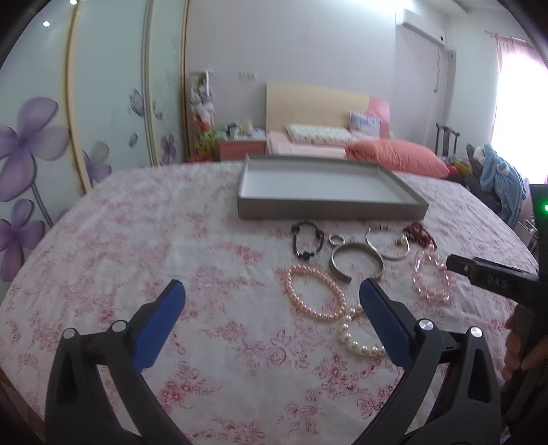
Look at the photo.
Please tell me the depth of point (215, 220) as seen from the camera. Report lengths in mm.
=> 293 millimeters
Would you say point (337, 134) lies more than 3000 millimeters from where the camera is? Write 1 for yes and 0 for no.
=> 0
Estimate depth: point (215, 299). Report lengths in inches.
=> 7.4 inches
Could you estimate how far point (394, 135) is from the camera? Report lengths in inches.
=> 89.8 inches
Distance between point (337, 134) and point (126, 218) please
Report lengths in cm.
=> 203.0 centimeters
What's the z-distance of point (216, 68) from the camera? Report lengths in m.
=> 1.714 meters
